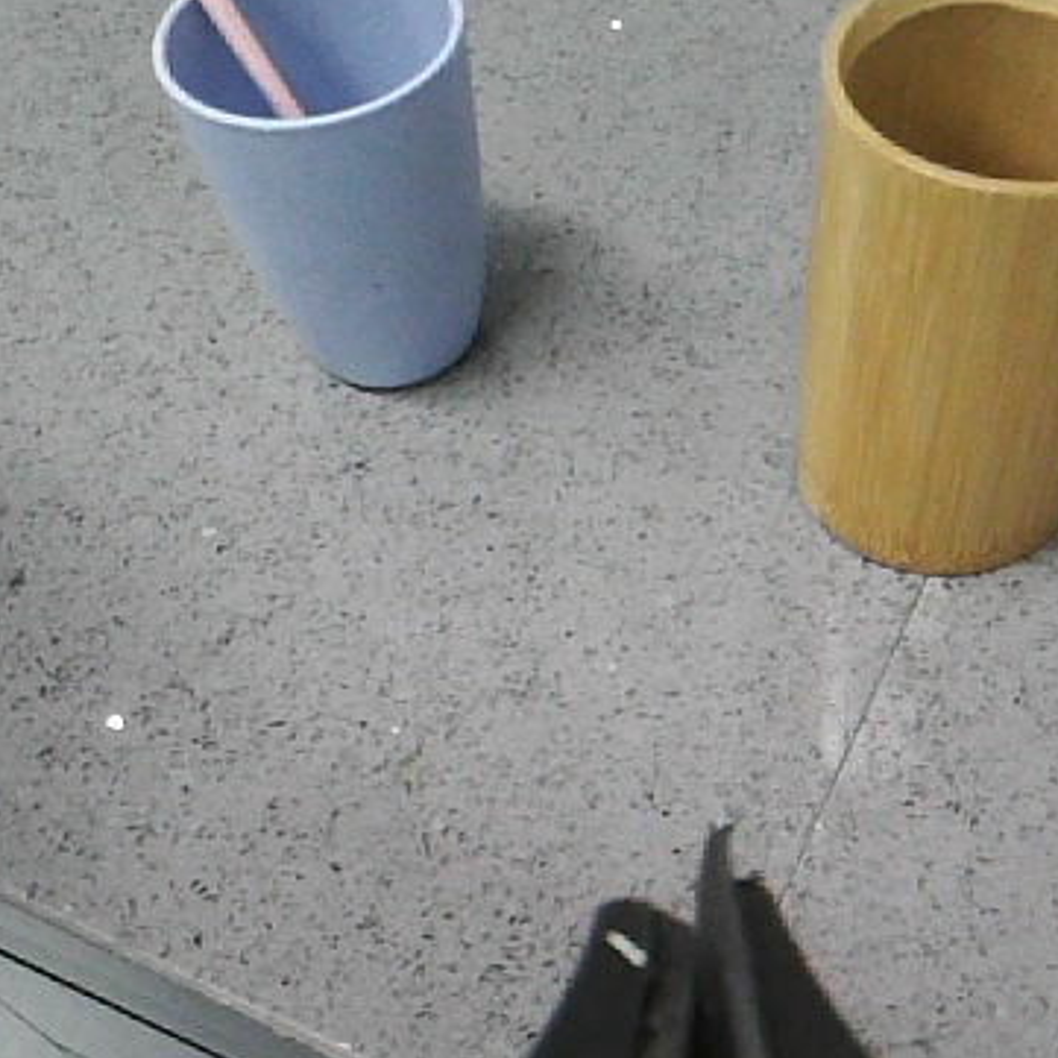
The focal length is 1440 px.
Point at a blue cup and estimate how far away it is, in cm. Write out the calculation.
Location: (350, 197)
Edges: (228, 221), (470, 101)
Size in pixels = √((470 - 228)² + (221 - 101)²) = 270 px
Real size ≈ 7.1 cm
Distance = focal length · real size / size in pixels = 1440 · 7.1 / 270 = 37.9 cm
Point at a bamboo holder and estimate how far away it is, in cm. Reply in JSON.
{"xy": [1012, 104], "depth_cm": 35.0}
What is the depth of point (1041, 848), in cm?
34.6
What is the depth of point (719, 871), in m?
0.117
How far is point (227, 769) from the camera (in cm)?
36.6
